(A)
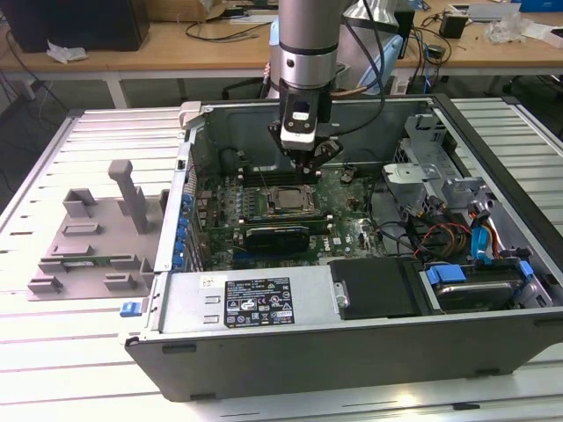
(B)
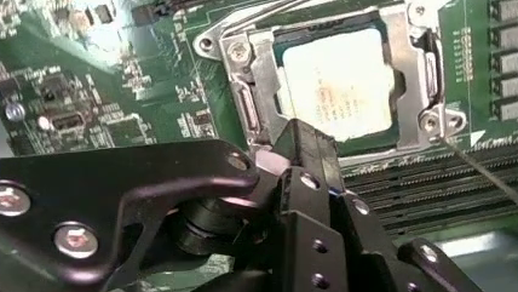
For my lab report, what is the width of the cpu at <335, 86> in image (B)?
I'd say 4.6 cm.
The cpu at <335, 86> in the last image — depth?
19.1 cm, roughly.
